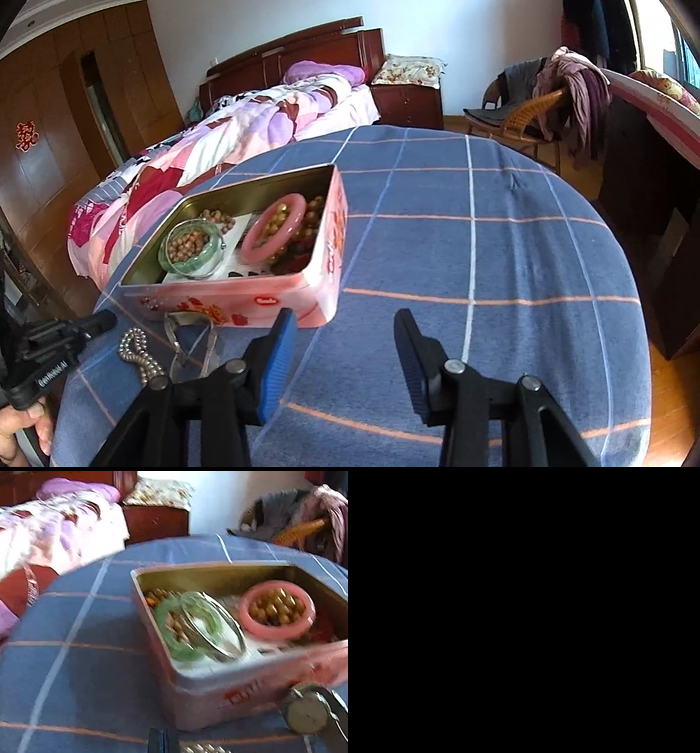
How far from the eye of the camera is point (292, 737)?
142 mm

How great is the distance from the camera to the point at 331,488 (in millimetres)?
1690

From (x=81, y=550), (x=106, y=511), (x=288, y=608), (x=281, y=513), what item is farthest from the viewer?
(x=106, y=511)

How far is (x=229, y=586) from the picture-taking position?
0.286 metres

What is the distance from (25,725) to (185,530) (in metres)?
2.065

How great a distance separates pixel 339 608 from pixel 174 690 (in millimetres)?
201

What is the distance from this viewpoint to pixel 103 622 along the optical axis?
0.238 meters

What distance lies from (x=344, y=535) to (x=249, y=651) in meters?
1.126

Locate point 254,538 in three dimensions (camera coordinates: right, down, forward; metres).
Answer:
(0.407, -0.391, 1.250)

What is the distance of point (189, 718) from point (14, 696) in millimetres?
125

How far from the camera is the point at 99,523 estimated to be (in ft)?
4.456

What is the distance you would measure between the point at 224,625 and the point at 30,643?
0.596 ft

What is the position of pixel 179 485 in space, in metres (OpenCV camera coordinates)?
(0.056, -1.090, 2.009)

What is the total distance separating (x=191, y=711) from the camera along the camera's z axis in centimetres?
13.7

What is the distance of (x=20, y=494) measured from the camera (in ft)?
6.129

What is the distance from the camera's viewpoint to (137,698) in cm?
16.4

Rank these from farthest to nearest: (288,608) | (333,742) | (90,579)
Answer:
(90,579)
(288,608)
(333,742)

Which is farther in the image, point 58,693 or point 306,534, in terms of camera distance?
point 306,534

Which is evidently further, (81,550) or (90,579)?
(81,550)

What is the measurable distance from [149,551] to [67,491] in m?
1.704

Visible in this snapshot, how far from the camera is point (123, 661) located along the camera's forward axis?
0.195 metres

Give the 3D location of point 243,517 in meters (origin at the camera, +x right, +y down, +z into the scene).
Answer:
(0.417, -0.586, 1.454)
